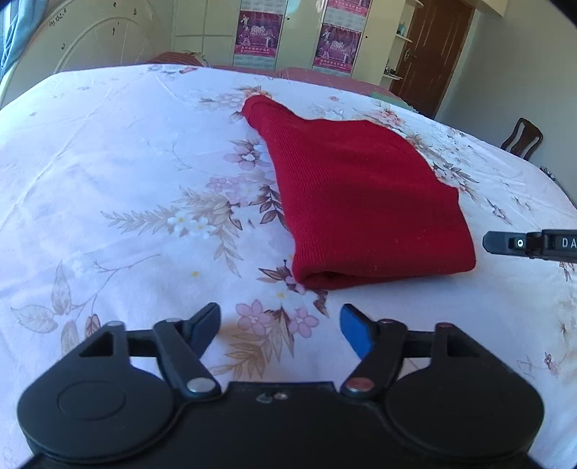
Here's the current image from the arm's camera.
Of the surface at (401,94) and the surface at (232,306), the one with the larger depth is the surface at (401,94).
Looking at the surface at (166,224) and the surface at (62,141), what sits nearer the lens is the surface at (166,224).
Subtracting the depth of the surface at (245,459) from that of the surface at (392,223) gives 147 millimeters.
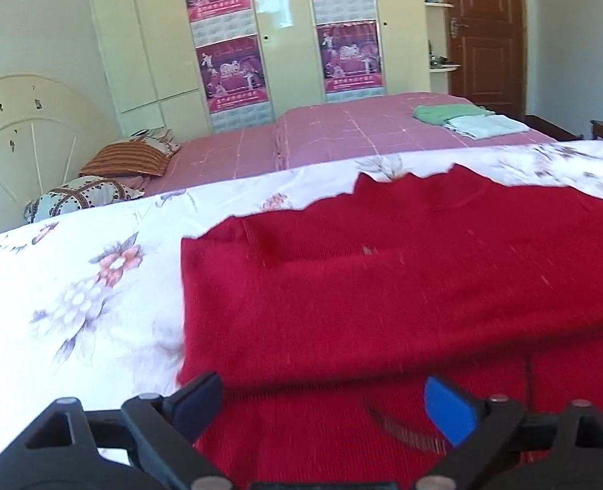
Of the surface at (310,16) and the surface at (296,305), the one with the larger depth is the surface at (310,16).
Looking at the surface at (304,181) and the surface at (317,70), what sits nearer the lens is the surface at (304,181).
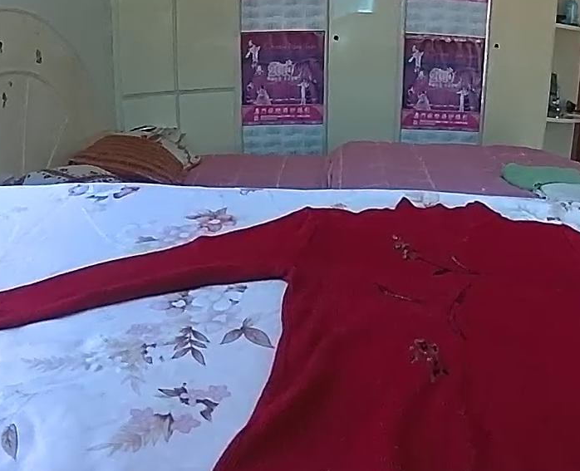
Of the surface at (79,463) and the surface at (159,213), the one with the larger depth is the surface at (159,213).
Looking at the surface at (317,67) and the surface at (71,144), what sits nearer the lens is the surface at (71,144).
